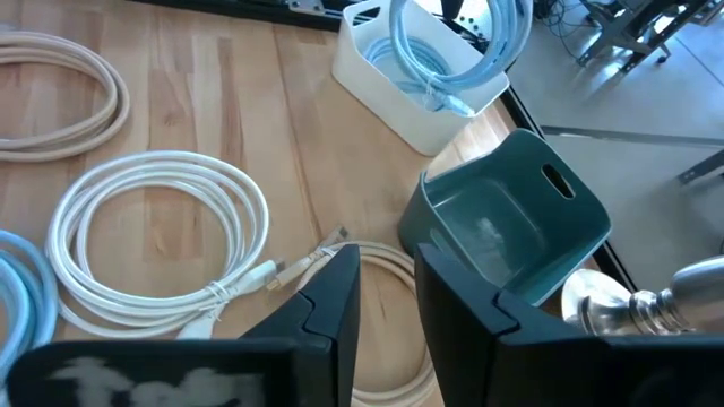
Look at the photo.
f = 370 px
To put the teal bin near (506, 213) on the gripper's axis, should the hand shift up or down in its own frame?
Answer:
down
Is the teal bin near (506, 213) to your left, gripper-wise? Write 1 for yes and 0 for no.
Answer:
0
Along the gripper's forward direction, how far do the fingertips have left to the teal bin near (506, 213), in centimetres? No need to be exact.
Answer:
31
